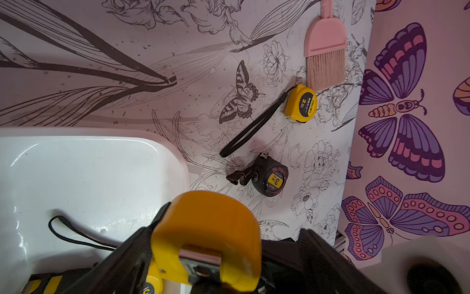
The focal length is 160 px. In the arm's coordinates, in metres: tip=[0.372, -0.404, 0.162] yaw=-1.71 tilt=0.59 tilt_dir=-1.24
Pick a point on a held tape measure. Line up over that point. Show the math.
Held tape measure: at (205, 229)
Where the gripper would land: (172, 163)
Error right in the image ≈ -0.018 m (measured parallel to the ground, though from here the point appears right of the landing spot)
Error up in the image ≈ 0.020 m (measured parallel to the ground, though from here the point appears below the landing spot)
Image right, in the arm's axes = (cos(yaw), sin(yaw)) = (cos(-1.71), sin(-1.71)) = (-0.139, -0.990)
Image up, in the arm's axes = (-sin(yaw), cos(yaw)) = (0.990, -0.139)
Move = error right · image right + error up · image up = -0.018 · (-0.139, -0.990) + 0.020 · (0.990, -0.139) = (0.022, 0.015) m
Goal = tip + move = (0.372, -0.404) + (0.022, 0.015) = (0.394, -0.389) m
Distance to move = √(0.022² + 0.015²) = 0.027 m
Already lined up (within 0.02 m)? 0.027 ≥ 0.02, so no
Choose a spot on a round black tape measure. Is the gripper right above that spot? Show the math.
Round black tape measure: at (271, 177)
Where the gripper would land: (172, 163)
Error right in the image ≈ 0.141 m
Error up in the image ≈ -0.035 m
Image right, in the arm's axes = (cos(yaw), sin(yaw)) = (cos(-1.71), sin(-1.71)) = (-0.139, -0.990)
Image up, in the arm's axes = (-sin(yaw), cos(yaw)) = (0.990, -0.139)
Move = error right · image right + error up · image up = 0.141 · (-0.139, -0.990) + (-0.035) · (0.990, -0.139) = (-0.054, -0.135) m
Goal = tip + move = (0.372, -0.404) + (-0.054, -0.135) = (0.318, -0.539) m
Distance to move = √((-0.054)² + (-0.135)²) = 0.145 m
Lined up (within 0.02 m)? 0.145 ≥ 0.02, so no
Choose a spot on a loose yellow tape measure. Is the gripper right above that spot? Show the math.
Loose yellow tape measure: at (301, 102)
Where the gripper would land: (172, 163)
Error right in the image ≈ 0.209 m
Error up in the image ≈ 0.074 m
Image right, in the arm's axes = (cos(yaw), sin(yaw)) = (cos(-1.71), sin(-1.71)) = (-0.139, -0.990)
Image up, in the arm's axes = (-sin(yaw), cos(yaw)) = (0.990, -0.139)
Move = error right · image right + error up · image up = 0.209 · (-0.139, -0.990) + 0.074 · (0.990, -0.139) = (0.044, -0.217) m
Goal = tip + move = (0.372, -0.404) + (0.044, -0.217) = (0.416, -0.621) m
Distance to move = √(0.044² + (-0.217)²) = 0.221 m
Lined up (within 0.02 m)? 0.221 ≥ 0.02, so no
